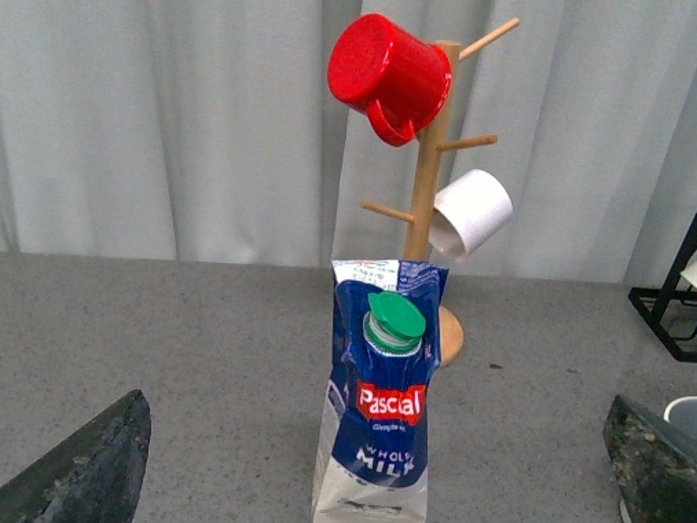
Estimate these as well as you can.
How far into the scene is the cup near (386, 75), counting from the camera?
38.5cm
Set the gripper width for the cup near (386, 75): how wide is it?
9.1cm
